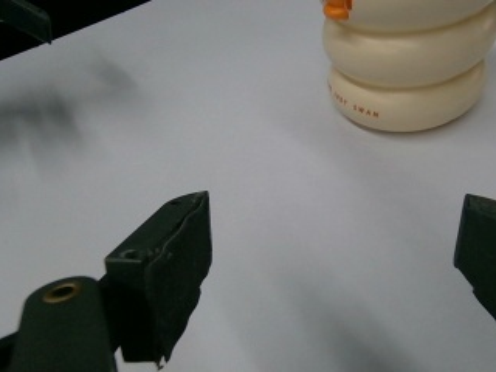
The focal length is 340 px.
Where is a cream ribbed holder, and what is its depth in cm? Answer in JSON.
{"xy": [406, 47], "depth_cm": 17.1}
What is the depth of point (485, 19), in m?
0.172
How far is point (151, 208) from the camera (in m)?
0.215
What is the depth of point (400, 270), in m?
0.155
